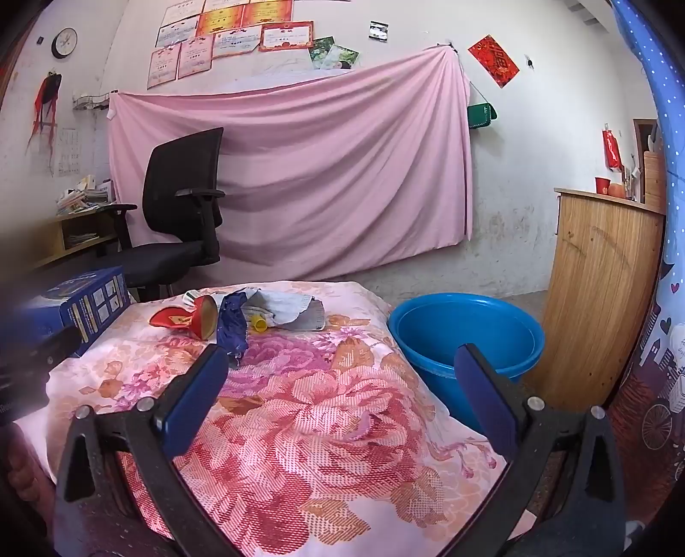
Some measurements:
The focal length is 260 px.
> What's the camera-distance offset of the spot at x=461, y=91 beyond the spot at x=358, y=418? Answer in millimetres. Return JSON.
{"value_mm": 849}
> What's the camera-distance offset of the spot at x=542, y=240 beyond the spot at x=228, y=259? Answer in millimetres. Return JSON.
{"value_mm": 247}
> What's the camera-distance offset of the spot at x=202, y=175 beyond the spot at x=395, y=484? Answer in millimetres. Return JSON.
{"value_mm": 793}
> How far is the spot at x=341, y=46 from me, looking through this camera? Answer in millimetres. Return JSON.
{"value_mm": 951}
